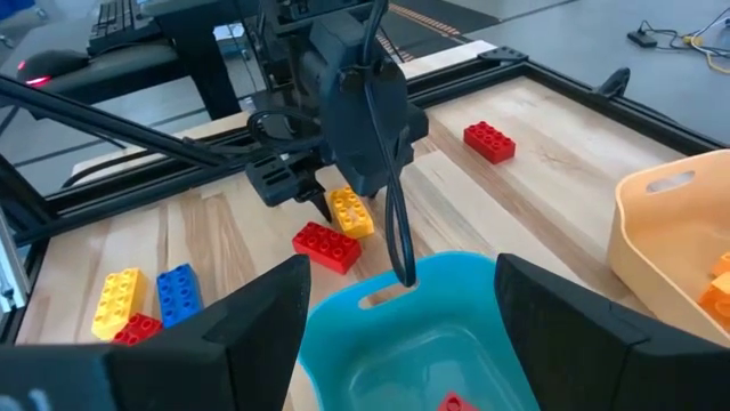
I need to know if the spot at pixel (463,67) is closer than 10 inches to the camera. True or false? False.
Give the depth of the spot at pixel (487,386) relative to the camera. A rough figure will do. Reply in plain English. 10 inches from the camera.
closer one? the spot at pixel (90,231) / the spot at pixel (331,114)
Reply in plain English. I'd say the spot at pixel (331,114).
Camera-to-spot at pixel (10,256) range? A rough figure will do. Reply in plain English. 15 inches.
